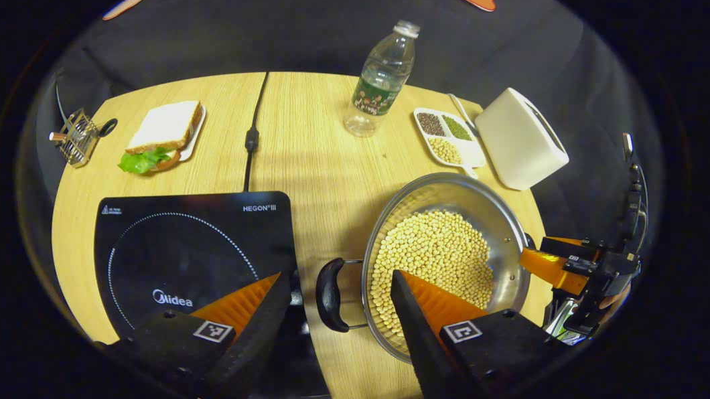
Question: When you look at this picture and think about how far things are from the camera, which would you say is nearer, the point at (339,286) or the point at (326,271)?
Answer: The point at (326,271).

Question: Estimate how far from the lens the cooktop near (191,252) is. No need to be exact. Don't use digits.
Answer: One hundred thirty-three millimetres.

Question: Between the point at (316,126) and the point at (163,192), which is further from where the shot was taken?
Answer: The point at (316,126).

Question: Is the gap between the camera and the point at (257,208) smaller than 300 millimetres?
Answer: Yes.

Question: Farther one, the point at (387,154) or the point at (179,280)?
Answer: The point at (387,154).

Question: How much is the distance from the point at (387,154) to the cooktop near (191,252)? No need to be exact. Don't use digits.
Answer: Two hundred seventy millimetres.

